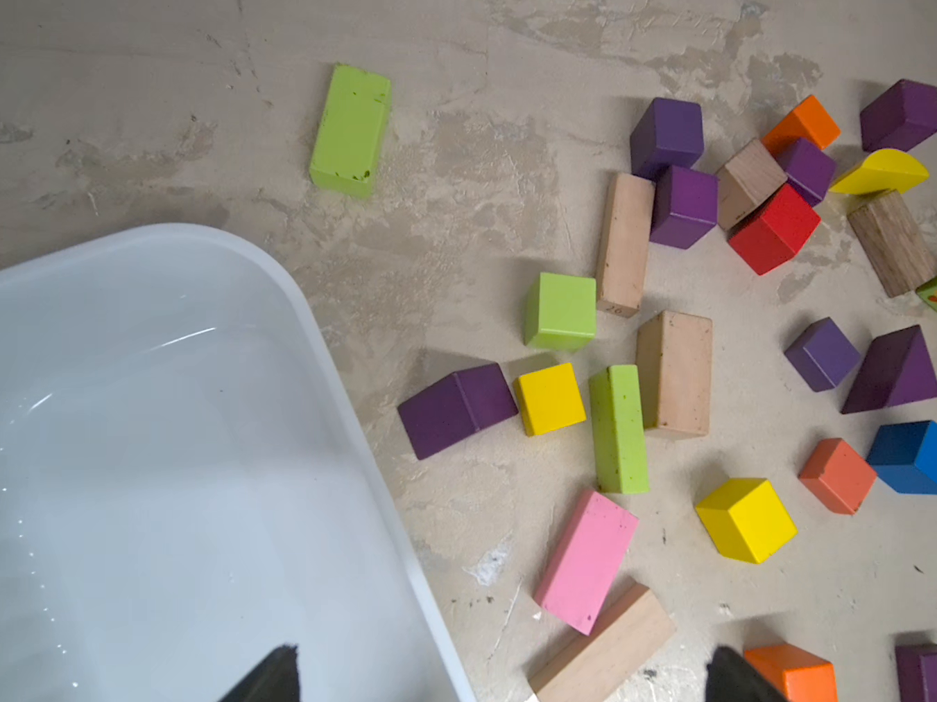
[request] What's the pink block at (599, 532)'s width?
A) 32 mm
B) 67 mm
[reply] A)
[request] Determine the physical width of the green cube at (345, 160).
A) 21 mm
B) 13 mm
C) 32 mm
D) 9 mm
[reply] C)
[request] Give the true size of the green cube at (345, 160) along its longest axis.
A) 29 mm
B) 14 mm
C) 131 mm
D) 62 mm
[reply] D)
